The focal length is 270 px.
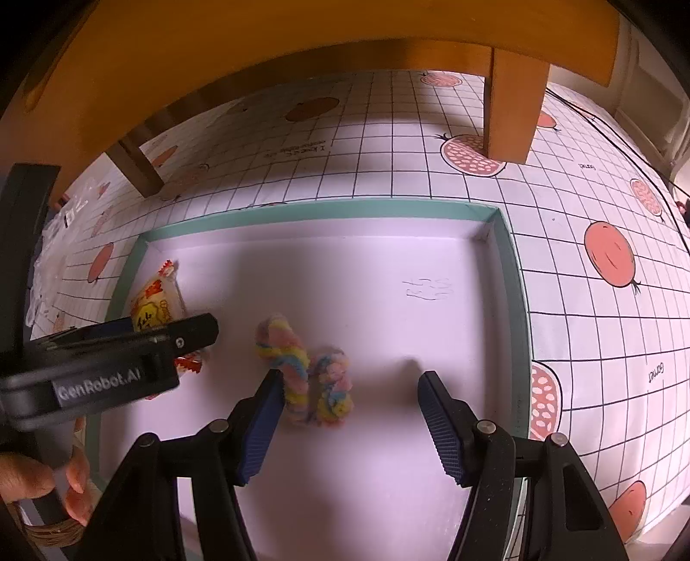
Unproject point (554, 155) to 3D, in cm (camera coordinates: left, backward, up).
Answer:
(-21.5, -18.2, 15.5)

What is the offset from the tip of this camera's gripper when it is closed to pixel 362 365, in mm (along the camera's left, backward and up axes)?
(-6, -9, 4)

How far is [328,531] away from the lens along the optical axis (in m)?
0.10

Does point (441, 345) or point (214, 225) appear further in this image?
point (214, 225)

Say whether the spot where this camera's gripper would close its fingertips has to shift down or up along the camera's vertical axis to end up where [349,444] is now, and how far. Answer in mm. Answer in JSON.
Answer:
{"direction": "down", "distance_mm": 36}

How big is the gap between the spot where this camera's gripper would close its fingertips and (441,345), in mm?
51

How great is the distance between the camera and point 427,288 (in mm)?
148

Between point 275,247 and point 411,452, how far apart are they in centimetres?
15.5

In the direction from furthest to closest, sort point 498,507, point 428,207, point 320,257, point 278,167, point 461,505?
point 278,167, point 320,257, point 428,207, point 461,505, point 498,507

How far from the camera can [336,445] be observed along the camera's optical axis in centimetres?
12.3

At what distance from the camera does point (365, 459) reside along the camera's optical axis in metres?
0.12

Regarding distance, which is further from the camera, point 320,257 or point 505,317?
point 320,257

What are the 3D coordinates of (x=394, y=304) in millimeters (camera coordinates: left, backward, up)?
(-26, -148, 0)

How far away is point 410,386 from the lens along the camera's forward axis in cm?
12.9

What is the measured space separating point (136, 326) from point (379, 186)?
0.701ft

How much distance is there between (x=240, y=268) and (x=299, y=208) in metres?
0.06

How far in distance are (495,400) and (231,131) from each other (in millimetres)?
427

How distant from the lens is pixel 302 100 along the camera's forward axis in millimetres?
297

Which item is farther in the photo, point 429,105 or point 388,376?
point 429,105

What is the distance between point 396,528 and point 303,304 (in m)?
0.14

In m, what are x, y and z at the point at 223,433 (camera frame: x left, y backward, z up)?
(0.038, -0.068, -0.040)

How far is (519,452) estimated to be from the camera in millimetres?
60

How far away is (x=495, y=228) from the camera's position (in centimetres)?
13.4

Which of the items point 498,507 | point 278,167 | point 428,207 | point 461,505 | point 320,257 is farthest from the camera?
point 278,167

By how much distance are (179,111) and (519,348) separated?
32.1 cm

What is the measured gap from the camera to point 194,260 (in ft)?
0.63

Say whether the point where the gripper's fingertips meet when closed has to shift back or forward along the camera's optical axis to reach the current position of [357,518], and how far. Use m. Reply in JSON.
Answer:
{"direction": "back", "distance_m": 0.025}
